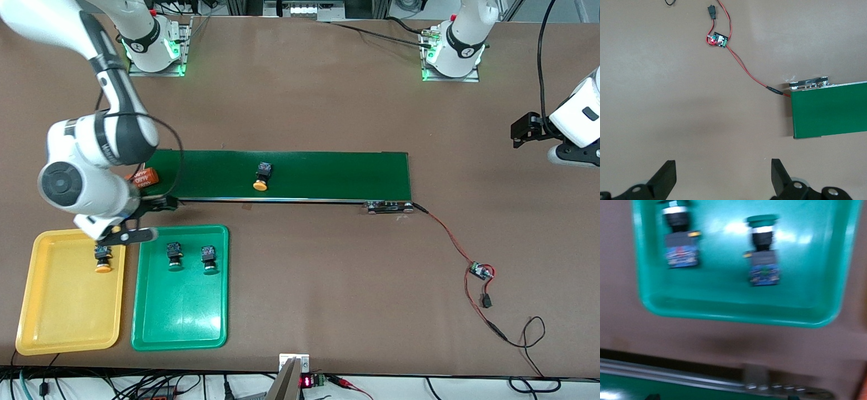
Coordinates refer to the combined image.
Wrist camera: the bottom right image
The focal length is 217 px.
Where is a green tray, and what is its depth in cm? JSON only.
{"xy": [727, 308], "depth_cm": 29.0}
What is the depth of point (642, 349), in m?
0.327
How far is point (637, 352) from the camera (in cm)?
32.9
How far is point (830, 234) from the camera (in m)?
0.260
